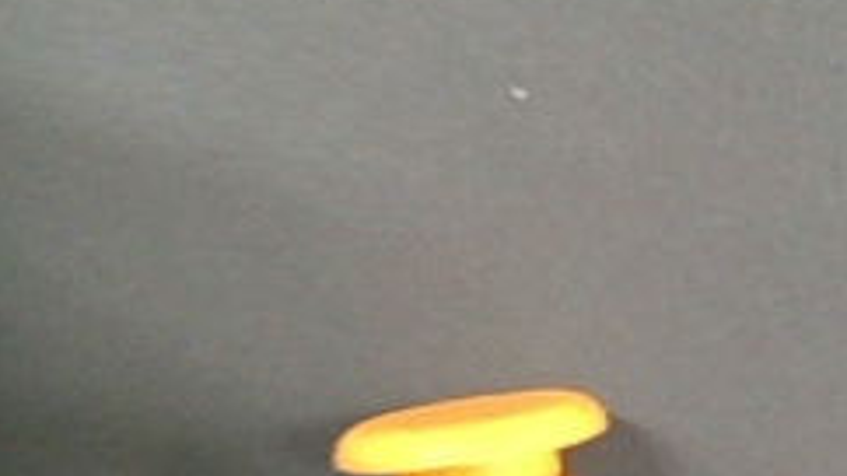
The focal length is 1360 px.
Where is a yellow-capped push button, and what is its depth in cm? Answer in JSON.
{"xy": [484, 449], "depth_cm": 18.3}
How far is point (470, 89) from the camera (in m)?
0.208
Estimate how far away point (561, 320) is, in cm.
21.1
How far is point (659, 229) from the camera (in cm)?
20.8
